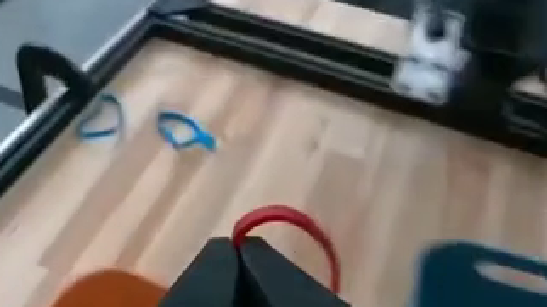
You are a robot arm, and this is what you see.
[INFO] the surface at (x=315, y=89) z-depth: 0.637 meters
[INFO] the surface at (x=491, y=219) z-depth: 0.525 meters
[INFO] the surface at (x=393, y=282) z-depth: 0.461 meters
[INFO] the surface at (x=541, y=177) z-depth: 0.570 meters
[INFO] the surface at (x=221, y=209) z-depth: 0.490 meters
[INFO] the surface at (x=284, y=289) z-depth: 0.082 meters
